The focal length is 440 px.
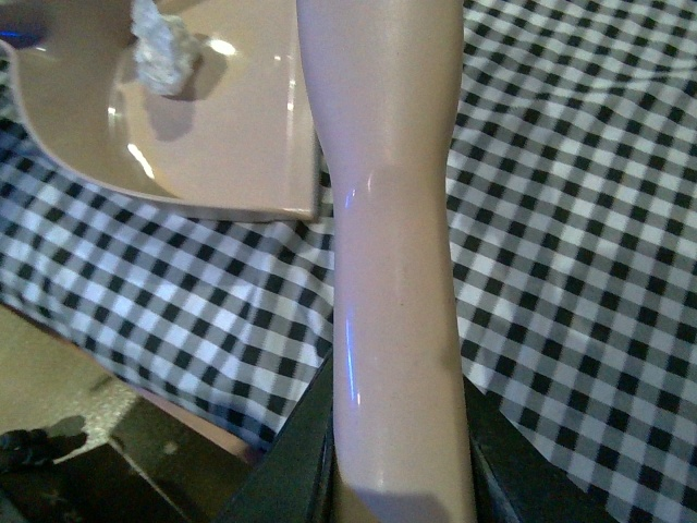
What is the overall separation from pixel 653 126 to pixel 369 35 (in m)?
0.28

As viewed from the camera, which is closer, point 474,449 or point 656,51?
point 474,449

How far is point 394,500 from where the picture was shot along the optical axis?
2.61 inches

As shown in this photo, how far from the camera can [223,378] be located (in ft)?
0.78

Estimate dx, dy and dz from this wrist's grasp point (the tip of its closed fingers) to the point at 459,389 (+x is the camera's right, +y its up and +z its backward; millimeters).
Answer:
(11, 1, 25)

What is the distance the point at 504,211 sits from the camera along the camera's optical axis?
266 mm

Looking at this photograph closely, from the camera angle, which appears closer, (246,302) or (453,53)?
(453,53)

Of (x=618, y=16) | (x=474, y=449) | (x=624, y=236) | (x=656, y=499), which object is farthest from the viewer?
(x=618, y=16)

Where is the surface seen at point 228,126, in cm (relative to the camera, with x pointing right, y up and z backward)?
(-8.2, 9.5, -29.5)

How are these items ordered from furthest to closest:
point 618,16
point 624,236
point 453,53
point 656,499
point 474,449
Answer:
point 618,16 → point 624,236 → point 656,499 → point 453,53 → point 474,449

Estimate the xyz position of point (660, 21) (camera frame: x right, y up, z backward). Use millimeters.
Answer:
(227, 179, -313)

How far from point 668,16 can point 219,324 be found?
382mm

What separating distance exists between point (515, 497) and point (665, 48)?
14.44 inches

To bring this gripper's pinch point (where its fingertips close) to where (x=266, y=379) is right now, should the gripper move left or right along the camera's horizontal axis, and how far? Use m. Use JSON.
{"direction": "left", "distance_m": 0.052}

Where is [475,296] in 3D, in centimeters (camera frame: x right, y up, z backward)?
(7.3, -1.7, -24.8)

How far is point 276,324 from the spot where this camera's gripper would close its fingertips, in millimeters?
146

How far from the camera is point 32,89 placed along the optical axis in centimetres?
25.8

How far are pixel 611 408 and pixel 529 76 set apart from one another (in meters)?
0.22

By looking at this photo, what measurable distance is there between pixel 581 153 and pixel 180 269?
26.3 cm

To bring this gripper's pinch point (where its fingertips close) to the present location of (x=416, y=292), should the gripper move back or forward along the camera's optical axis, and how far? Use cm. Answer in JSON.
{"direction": "back", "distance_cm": 2.4}

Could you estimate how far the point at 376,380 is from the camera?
0.237 feet

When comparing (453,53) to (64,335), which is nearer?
(453,53)

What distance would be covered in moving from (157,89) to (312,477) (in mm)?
317

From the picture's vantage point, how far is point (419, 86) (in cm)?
8.9

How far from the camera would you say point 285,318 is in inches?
9.48

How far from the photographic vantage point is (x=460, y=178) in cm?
27.5

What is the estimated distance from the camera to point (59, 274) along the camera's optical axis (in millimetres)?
265
